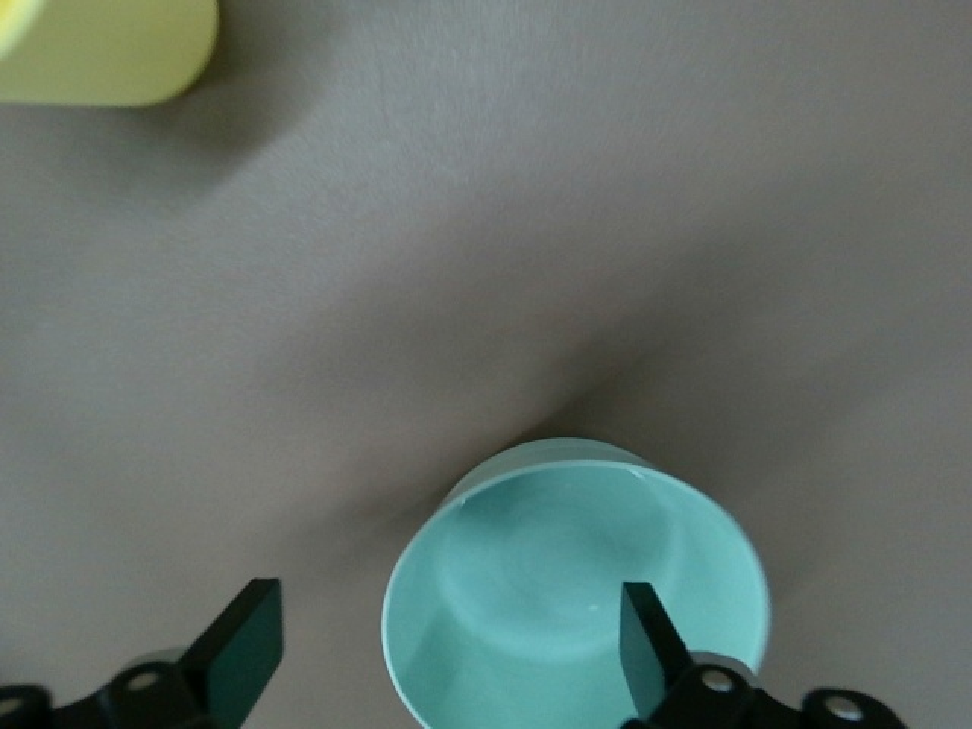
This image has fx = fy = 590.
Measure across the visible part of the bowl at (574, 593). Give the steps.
Physical span ≈ 10.8 cm
Opposite edges: (388, 583), (766, 583)
Apparent span = 766 - 388 = 378 px
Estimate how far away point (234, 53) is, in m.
0.169
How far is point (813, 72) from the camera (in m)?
0.171
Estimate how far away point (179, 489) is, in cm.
21.2
